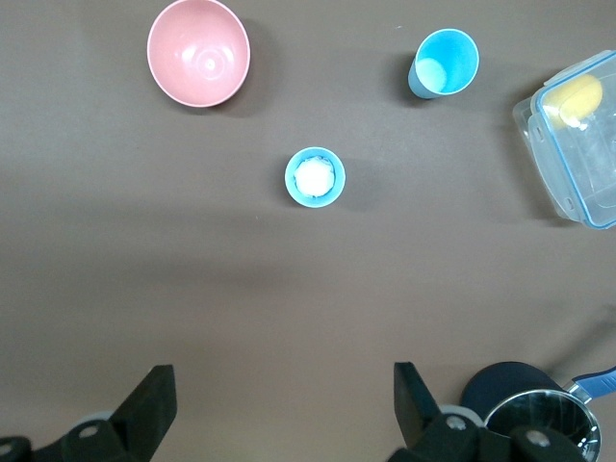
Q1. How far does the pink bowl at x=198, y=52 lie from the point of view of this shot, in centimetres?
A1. 51.5

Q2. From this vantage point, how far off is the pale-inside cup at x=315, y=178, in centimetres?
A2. 52.4

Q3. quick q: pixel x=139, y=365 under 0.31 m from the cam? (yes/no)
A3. No.

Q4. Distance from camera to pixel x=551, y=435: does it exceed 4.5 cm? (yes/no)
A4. Yes.

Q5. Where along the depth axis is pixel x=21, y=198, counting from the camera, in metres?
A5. 0.569

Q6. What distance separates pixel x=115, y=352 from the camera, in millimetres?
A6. 608

